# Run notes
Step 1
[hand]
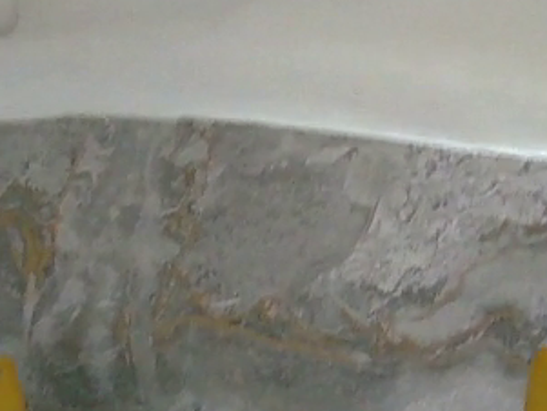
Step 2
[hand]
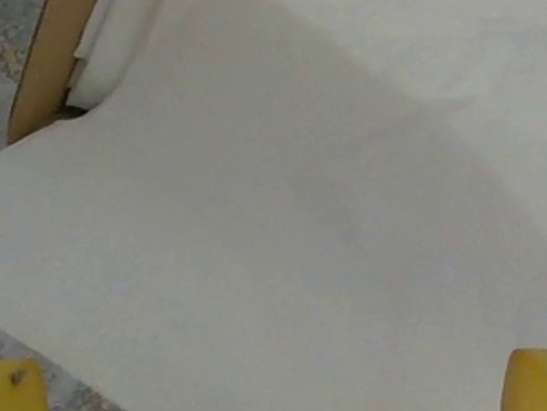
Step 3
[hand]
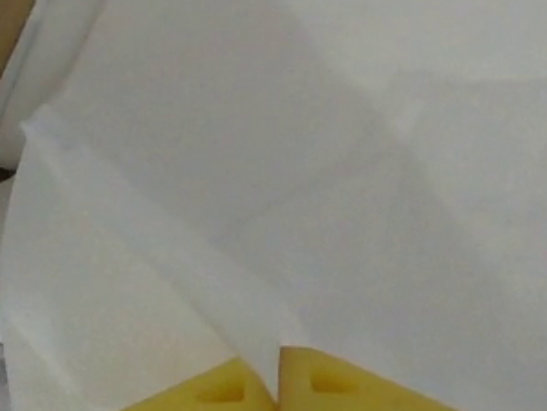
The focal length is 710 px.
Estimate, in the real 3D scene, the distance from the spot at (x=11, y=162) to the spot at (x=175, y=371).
approx 2.3 in

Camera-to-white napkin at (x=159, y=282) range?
It's about 5.4 in away.

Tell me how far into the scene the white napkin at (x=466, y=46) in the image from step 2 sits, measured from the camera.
I'd say 5.9 in.

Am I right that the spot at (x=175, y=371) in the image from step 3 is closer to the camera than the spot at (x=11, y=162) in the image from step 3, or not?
Yes

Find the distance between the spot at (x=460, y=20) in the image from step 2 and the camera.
I'd estimate 5.8 in.

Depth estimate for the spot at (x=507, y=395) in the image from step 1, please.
Close to 9.4 in.

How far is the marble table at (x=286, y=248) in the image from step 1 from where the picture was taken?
I'd say 9.1 in.

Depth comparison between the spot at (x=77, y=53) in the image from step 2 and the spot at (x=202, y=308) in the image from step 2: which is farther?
the spot at (x=77, y=53) in the image from step 2

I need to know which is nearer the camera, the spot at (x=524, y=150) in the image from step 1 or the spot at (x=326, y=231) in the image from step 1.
It's the spot at (x=524, y=150) in the image from step 1.

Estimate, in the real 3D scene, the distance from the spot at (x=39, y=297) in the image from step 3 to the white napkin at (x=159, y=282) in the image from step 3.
I get 0.9 in.

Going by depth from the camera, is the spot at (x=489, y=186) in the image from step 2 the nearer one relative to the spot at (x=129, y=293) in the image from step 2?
No

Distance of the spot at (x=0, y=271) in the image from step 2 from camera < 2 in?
No

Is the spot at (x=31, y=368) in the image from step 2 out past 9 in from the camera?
No

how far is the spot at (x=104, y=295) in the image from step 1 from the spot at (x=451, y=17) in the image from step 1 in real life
Best guess: 5.7 in.

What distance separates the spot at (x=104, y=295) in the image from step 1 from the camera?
Roughly 9.3 in.

